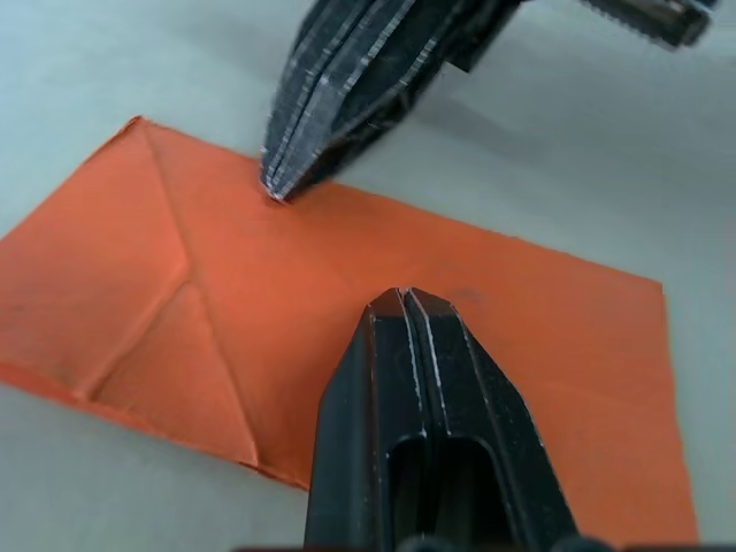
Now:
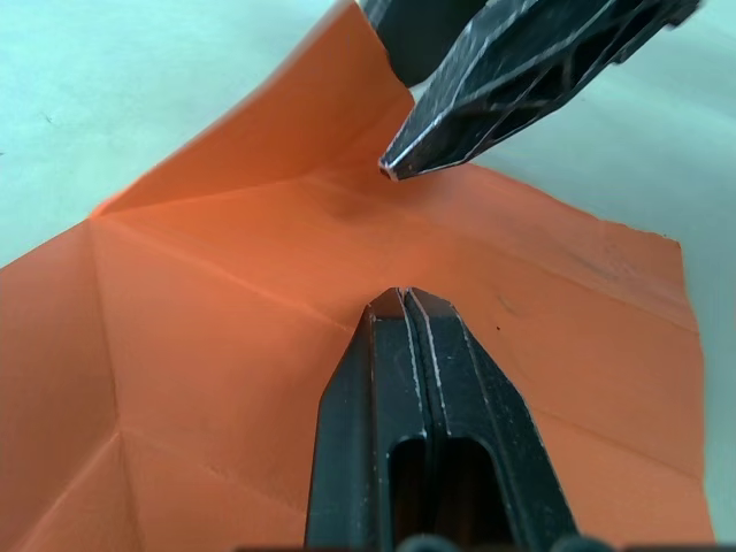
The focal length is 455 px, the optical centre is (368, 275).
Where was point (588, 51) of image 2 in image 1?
moved
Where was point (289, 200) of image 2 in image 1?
hidden
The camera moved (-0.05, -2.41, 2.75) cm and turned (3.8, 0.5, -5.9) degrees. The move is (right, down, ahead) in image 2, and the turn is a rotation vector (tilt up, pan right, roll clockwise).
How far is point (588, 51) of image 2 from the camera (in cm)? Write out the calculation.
Same point in image 1: it moved, so can't triangulate
Depth ~ 8.6 cm
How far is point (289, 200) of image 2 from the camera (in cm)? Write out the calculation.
Same point in image 1: hidden, so can't triangulate
Depth ~ 11.8 cm
